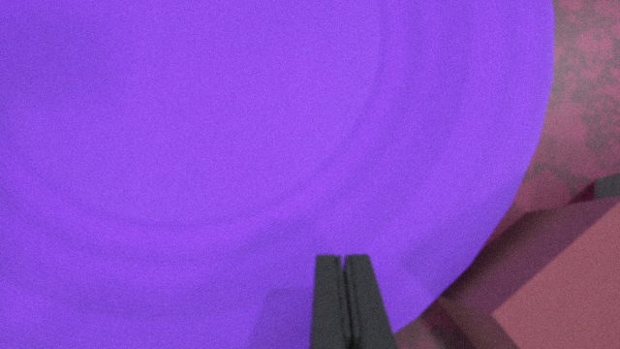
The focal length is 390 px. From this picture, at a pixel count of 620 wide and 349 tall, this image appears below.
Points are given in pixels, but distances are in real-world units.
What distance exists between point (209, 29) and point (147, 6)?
0.082ft

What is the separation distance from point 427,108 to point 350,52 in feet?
0.113

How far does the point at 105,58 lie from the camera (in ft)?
0.456

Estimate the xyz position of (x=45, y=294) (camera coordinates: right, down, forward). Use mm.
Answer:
(-78, 35, 115)

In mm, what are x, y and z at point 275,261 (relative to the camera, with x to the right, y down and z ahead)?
(-10, 26, 119)

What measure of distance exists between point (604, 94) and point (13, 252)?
204 mm

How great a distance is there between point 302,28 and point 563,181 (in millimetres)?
106

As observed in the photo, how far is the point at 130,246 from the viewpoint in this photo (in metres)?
0.123

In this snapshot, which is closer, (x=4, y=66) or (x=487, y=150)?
(x=487, y=150)

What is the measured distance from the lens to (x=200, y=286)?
0.386ft

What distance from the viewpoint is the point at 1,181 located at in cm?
12.7

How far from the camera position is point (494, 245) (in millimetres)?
125

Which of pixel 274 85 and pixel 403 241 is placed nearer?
pixel 403 241

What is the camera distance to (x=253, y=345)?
0.108 m

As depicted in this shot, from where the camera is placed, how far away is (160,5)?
14.3cm

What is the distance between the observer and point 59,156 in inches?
5.20
